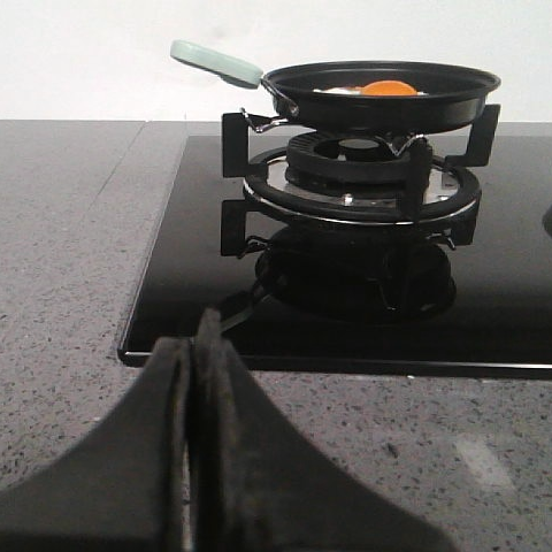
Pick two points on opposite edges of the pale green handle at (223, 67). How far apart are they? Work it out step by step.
True size ≈ 6.2 cm
Edge pixels: (171, 49), (261, 80)
Size in pixels = √((261 − 171)² + (80 − 49)²) = 95 px
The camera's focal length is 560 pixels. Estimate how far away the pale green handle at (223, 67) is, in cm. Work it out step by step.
Distance from the camera = focal length × true size / size in pixels = 560 × 6.2 / 95 = 36.5 cm
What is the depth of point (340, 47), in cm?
66.4
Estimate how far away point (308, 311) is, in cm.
28.6
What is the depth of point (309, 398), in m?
0.231
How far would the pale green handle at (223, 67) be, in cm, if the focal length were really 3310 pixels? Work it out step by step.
Distance from the camera = focal length × true size / size in pixels = 3310 × 6.2 / 95 = 216.0 cm
